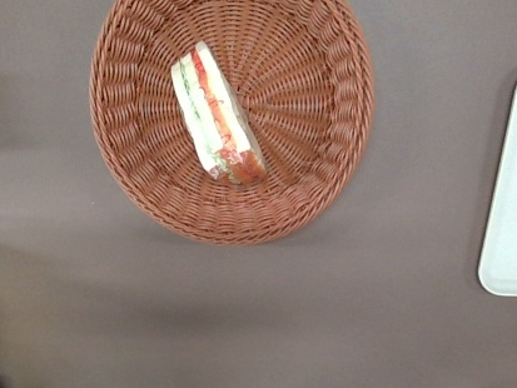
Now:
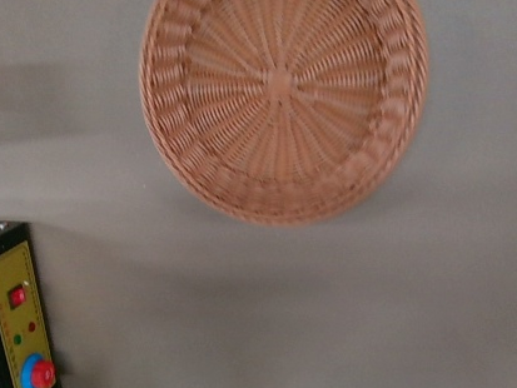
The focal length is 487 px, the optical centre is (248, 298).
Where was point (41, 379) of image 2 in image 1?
out of view
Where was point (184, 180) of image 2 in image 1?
[134, 197]
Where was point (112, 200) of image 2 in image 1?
[58, 217]
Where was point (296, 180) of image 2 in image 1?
[247, 201]
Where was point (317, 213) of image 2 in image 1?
[268, 233]
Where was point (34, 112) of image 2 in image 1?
out of view
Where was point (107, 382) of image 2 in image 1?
out of view
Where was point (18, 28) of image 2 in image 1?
out of view
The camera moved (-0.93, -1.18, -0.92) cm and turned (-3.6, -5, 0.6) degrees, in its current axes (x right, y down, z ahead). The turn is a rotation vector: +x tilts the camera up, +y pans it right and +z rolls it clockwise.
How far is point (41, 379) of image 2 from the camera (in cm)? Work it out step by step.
Match in image 1: out of view, so can't triangulate
Depth by eye ≈ 68.3 cm
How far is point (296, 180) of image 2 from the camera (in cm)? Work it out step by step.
Match in image 1: (247, 201)
Lens distortion: small
Corrected for the turn = (247, 201) rotated by (3.6, 5, -0.6) degrees = (289, 168)
Shift in y = 168 - 180 = -12 px
Pixels from centre = 168 - 298 = -130 px
Depth = (focal length × move down - pixels from centre × move ahead) / shift = (487 × (-1.18) - (-130) × (-0.92)) / (-12) = (-574.66 - 119.6) / (-12) = -694.26 / (-12) = 57.9 cm
